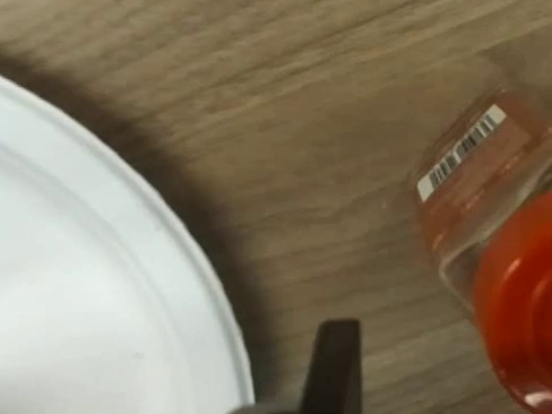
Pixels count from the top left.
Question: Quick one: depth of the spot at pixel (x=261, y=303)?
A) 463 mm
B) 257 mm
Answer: B)

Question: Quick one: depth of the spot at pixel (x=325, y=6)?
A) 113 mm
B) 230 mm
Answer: B)

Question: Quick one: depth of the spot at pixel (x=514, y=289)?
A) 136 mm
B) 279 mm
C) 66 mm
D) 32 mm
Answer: A)

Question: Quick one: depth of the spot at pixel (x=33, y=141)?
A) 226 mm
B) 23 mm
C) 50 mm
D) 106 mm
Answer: A)

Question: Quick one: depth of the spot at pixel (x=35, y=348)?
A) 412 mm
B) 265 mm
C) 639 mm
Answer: B)

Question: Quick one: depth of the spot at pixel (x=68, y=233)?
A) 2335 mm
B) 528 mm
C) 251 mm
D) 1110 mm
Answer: C)

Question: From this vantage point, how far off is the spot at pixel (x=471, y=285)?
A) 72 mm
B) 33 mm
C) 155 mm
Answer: C)

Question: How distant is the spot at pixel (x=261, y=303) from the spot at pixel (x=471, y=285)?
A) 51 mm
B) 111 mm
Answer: B)

